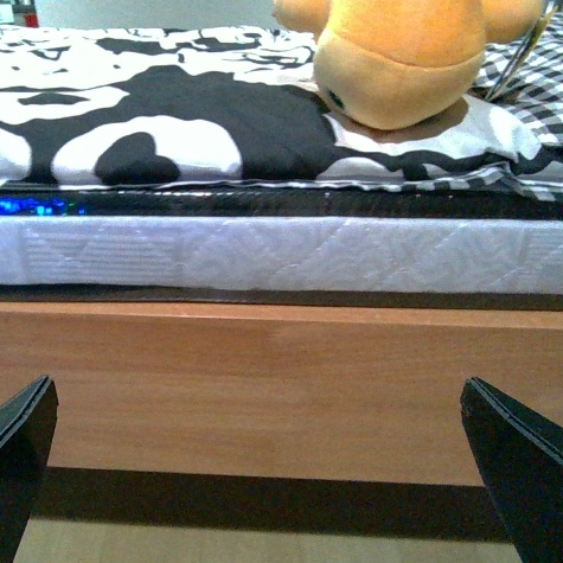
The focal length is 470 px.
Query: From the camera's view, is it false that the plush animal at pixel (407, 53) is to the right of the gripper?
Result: no
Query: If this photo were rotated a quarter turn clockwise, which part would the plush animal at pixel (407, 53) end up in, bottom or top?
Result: bottom
